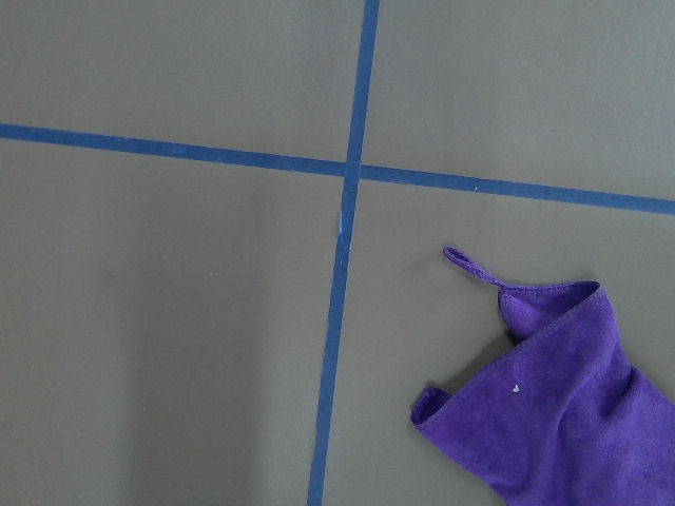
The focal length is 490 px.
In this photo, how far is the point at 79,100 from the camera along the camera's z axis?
1.095 feet

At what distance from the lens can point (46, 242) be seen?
33.3cm

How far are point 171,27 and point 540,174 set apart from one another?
27.7cm

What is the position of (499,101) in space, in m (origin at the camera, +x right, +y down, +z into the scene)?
(0.113, -0.106, 0.344)

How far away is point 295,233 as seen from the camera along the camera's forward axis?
0.339 m

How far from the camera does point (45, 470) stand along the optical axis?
333mm

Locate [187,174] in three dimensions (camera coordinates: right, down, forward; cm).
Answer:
(-10.5, -5.3, 33.6)

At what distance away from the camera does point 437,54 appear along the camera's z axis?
1.123 ft

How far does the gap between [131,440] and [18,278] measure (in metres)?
0.135

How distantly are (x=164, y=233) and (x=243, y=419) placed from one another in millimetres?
139

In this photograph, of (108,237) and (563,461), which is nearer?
(563,461)

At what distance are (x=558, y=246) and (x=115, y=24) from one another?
34.5 cm

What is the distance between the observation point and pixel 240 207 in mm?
338

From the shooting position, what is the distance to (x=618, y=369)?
1.055ft

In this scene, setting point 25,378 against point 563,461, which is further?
point 25,378

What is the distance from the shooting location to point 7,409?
33.2 cm

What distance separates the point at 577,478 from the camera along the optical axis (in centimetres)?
30.5

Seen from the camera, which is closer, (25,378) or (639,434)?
(639,434)

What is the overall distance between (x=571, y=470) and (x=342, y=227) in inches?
8.44

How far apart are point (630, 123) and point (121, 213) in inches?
14.28

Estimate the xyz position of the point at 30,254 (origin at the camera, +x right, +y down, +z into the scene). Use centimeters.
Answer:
(-21.1, 0.2, 33.3)
